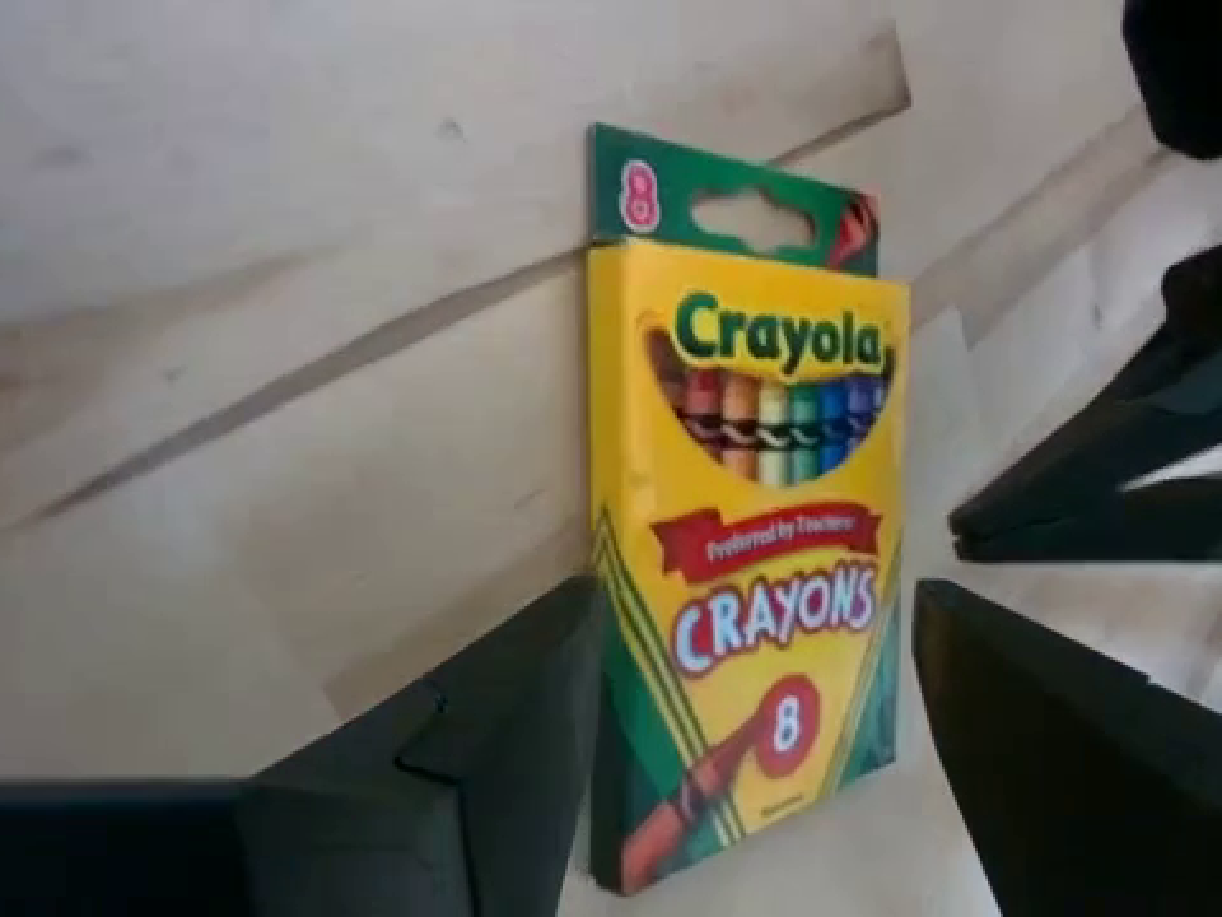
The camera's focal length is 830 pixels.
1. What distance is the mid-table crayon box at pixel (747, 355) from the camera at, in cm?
I'd say 13.2cm.
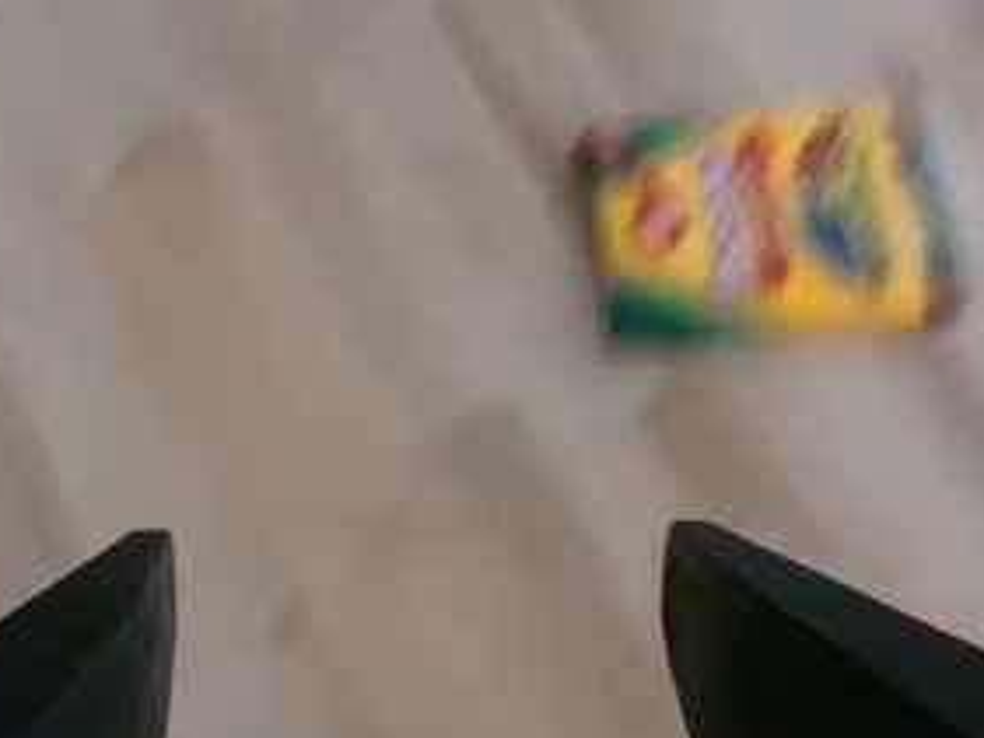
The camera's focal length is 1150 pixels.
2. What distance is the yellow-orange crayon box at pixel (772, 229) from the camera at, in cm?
I'd say 35.0cm.
